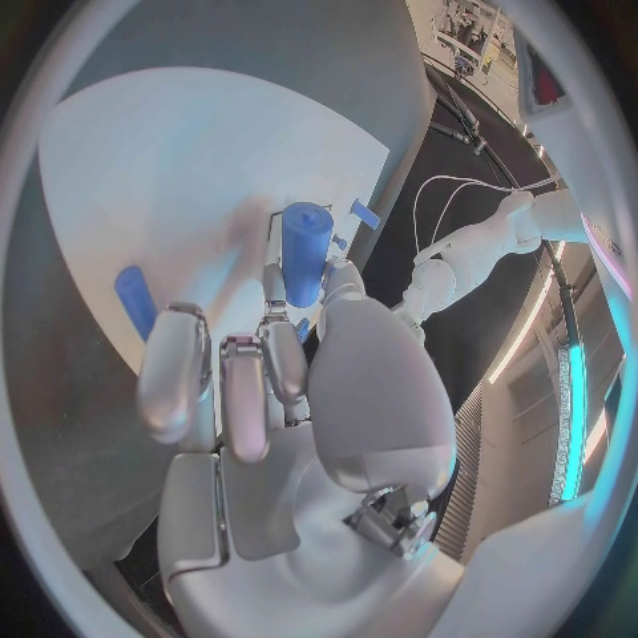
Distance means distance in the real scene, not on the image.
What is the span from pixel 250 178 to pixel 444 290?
35.2cm

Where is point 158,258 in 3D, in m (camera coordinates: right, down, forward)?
(-0.076, -0.024, 0.068)

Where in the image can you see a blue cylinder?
(307, 251)

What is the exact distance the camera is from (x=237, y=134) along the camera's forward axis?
0.068m

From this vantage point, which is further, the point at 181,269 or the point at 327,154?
the point at 327,154

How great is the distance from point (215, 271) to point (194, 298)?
2.0cm

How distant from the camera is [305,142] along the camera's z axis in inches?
4.20

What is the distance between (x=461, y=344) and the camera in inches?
30.66

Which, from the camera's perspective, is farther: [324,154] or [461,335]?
[461,335]

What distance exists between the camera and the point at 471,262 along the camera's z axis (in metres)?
0.264

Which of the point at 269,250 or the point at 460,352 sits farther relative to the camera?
the point at 460,352

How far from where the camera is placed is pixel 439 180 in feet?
1.635

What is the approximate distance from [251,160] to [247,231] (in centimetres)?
4.0

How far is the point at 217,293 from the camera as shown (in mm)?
120

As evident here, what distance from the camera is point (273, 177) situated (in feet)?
0.342

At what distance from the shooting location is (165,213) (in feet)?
0.198

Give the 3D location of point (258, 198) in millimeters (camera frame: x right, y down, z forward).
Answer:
(-35, -63, 105)

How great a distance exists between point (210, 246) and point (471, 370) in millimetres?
1245
